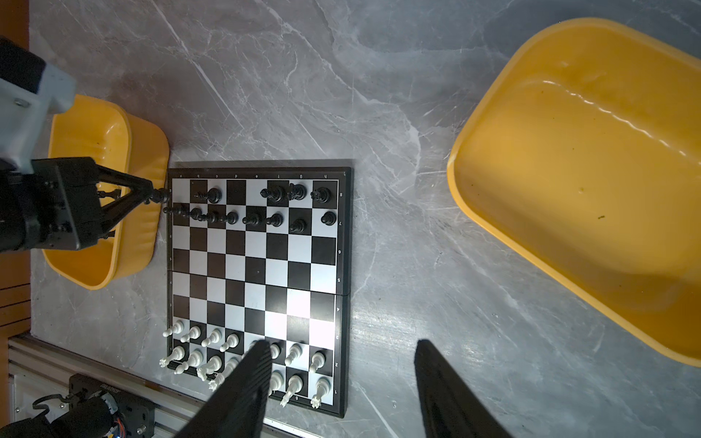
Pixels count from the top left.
To line up with the yellow tray at (575, 160), the gripper must shift right.
Distance from the claw tips to the board at (259, 281) is estimated at 25.7 centimeters.
Measured in the wrist cam image, the yellow tray at (575, 160)'s vertical distance from the end effector's aim line is 2.2 centimeters up.
To be level with the yellow tray at (575, 160), the gripper must still advance 16.9 centimeters.
